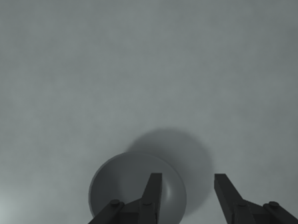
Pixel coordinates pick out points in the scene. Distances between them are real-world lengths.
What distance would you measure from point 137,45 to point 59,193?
0.265m

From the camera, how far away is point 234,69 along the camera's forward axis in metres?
0.355

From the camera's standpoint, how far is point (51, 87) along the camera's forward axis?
385 millimetres

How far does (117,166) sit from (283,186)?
266 millimetres

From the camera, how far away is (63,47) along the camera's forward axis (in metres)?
0.376

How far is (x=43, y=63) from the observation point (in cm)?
38.2

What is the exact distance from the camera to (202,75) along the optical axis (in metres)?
0.360

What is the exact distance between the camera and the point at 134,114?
1.237 feet

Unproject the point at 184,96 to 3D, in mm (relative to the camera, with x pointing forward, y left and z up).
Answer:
(366, -55, 24)

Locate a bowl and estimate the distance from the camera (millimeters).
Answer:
(131,185), 386 millimeters

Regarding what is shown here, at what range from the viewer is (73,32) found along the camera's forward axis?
0.372 meters

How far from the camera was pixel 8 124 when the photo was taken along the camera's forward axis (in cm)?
39.8

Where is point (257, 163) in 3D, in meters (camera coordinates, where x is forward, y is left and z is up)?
(0.367, -0.172, -0.081)

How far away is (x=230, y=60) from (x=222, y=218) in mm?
252
